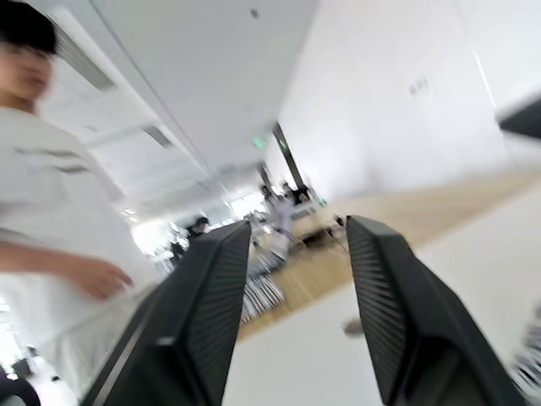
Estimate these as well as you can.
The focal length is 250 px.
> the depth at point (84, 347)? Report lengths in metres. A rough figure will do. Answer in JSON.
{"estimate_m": 0.59}
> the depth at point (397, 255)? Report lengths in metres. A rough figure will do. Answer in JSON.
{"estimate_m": 0.07}
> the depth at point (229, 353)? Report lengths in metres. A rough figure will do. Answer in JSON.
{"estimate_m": 0.07}
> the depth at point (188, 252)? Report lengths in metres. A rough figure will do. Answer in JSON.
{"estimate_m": 0.07}
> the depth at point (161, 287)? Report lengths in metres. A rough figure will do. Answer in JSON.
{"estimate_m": 0.06}
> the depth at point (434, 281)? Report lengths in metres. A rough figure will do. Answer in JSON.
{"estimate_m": 0.06}
